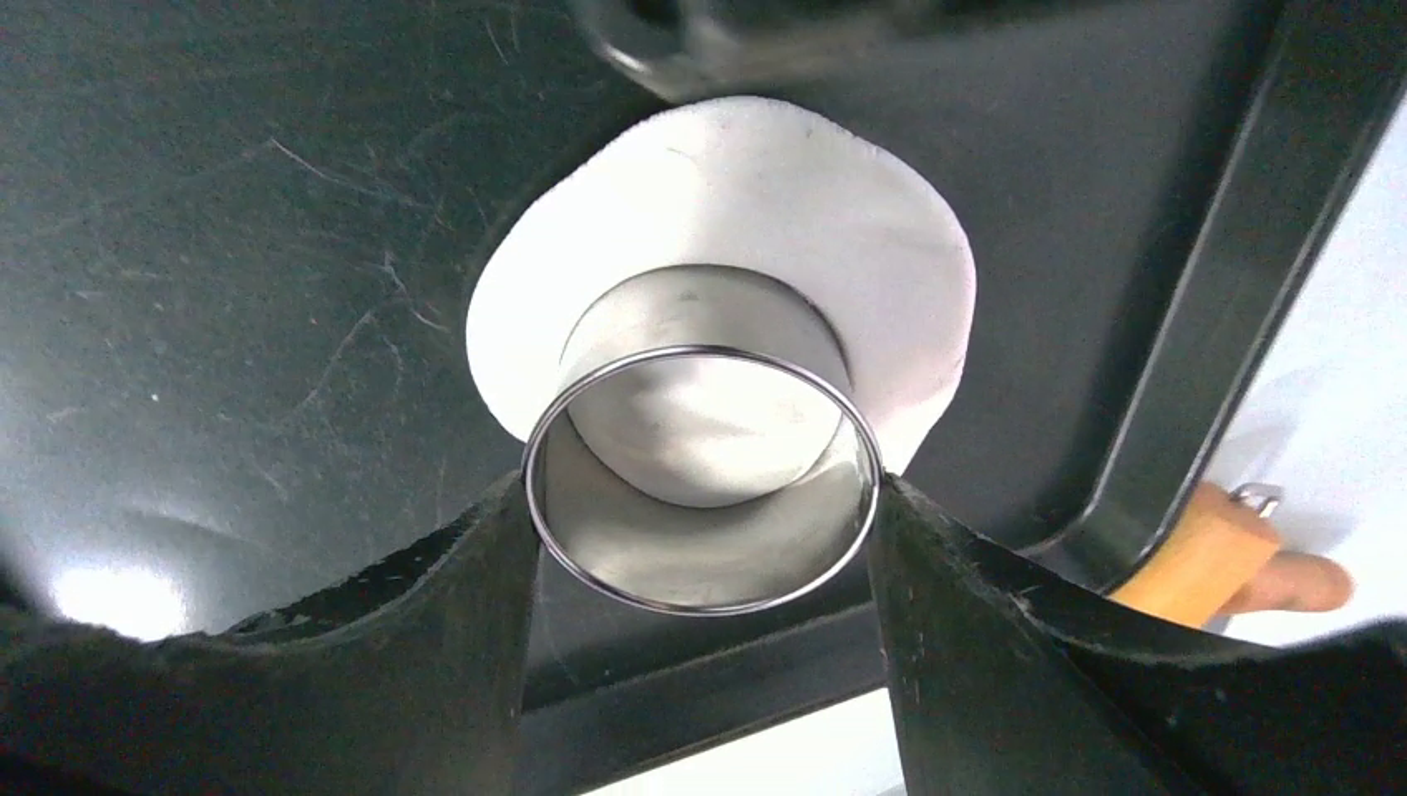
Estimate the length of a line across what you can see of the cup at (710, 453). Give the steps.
Physical size: about 7.2 cm
Edges: (650, 609), (777, 281)
Size in pixels = sqrt((777 - 650)^2 + (609 - 281)^2) = 352 px
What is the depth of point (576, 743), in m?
0.228
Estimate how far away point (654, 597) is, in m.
0.149
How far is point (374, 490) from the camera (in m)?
0.162
